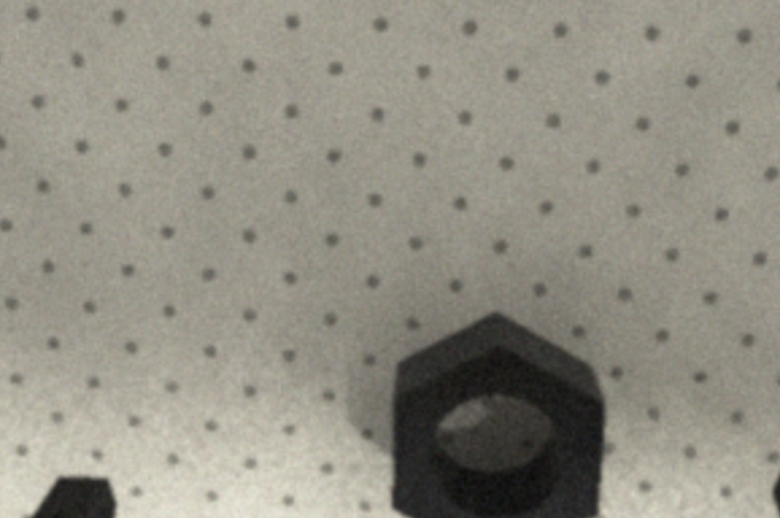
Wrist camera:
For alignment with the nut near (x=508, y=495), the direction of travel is right.
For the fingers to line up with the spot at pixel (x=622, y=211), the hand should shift four centimetres right.
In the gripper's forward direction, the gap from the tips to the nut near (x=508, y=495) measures four centimetres.
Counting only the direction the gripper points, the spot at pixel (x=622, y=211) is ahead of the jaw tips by eight centimetres.
